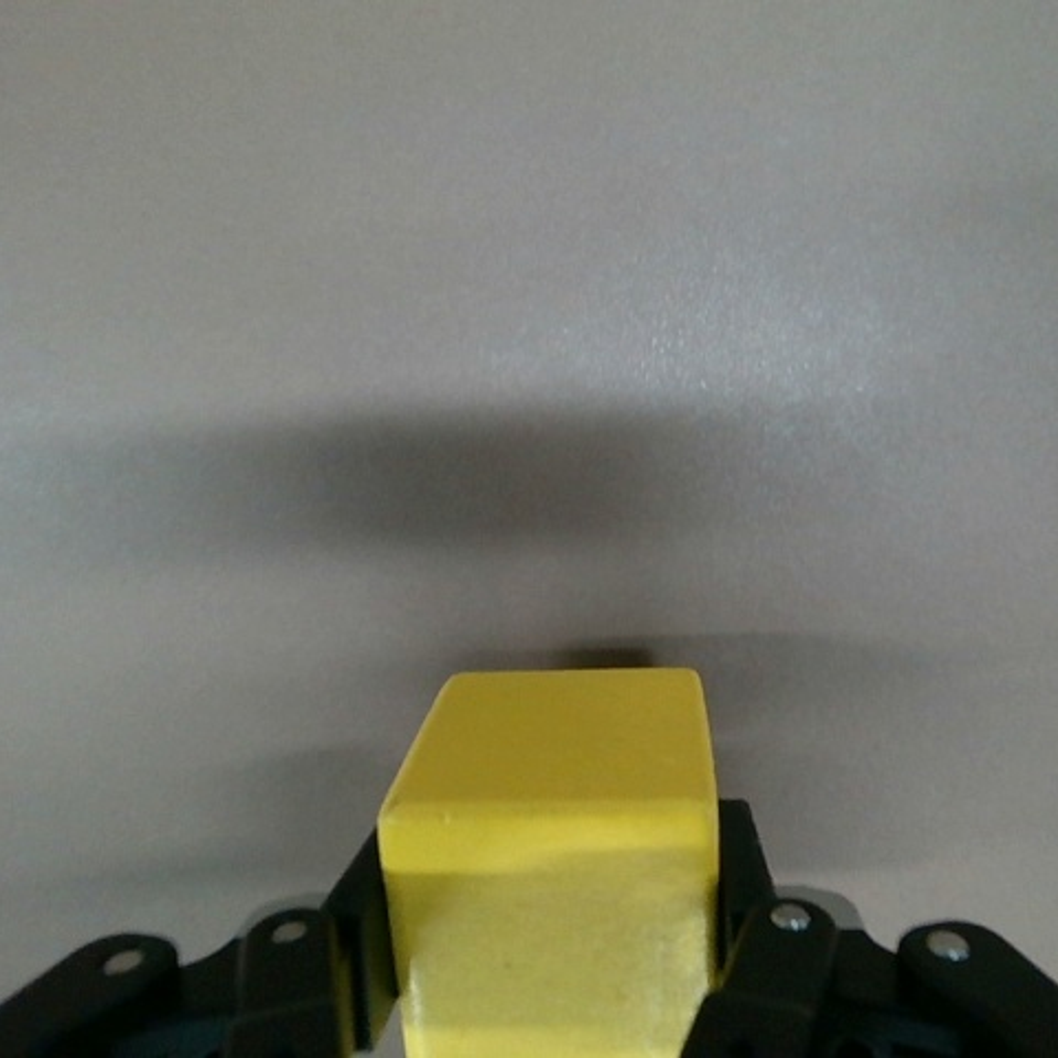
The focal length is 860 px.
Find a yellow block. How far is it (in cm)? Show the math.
Position in the image: (545, 827)
Opposite edges: (384, 864), (715, 864)
Span in the image = 715 - 384 = 331 px
Physical span ~ 4.8 cm
Distance from the camera = focal length * physical span / span in the image = 860 * 4.8 / 331 = 12.5 cm
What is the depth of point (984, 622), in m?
0.19
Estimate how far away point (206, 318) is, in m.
0.18
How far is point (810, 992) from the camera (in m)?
0.10
